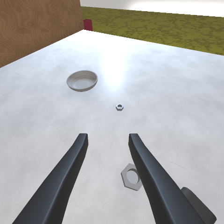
I want to know how far the bowl seen at [82, 81] is from the camera.
Options: 90 mm | 642 mm | 333 mm | 173 mm
333 mm
What's the distance to the surface at [11, 129] from the camera position?
Options: 420 mm | 232 mm
232 mm
Does the surface at [209, 97] or the nut seen at [126, 180] sit farther from the camera?
Options: the nut seen at [126, 180] | the surface at [209, 97]
the surface at [209, 97]
